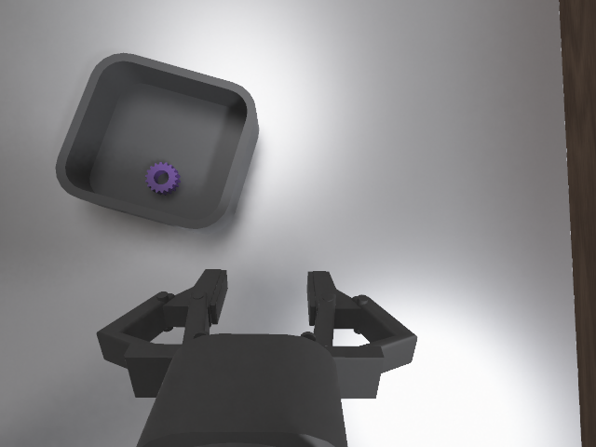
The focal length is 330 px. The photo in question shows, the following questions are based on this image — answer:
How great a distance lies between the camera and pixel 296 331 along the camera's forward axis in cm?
26.7

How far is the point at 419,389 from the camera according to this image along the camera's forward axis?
0.870 ft

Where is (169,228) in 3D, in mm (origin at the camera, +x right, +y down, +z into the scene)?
(-106, 4, 273)

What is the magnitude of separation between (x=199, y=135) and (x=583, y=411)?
584 mm

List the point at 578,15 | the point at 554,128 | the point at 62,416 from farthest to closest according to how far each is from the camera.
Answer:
the point at 578,15 → the point at 554,128 → the point at 62,416

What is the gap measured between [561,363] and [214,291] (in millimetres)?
296

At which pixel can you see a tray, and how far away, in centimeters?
[158,128], 28.1 centimeters

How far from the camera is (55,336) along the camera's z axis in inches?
10.13

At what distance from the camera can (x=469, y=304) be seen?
27.7cm

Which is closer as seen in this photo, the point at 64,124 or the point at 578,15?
the point at 64,124

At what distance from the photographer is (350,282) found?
0.27 meters

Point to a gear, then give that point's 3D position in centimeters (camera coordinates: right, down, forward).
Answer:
[157, 172], at (-11.4, -4.1, 27.0)

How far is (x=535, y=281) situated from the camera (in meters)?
0.28

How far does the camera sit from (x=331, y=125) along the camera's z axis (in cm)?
29.2

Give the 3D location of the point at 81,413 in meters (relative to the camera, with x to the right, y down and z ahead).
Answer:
(-0.164, 0.144, 0.251)

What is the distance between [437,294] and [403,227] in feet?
0.20

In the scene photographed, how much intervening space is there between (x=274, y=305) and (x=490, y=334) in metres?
0.18

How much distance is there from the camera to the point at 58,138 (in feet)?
0.92

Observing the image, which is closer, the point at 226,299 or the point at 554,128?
the point at 226,299
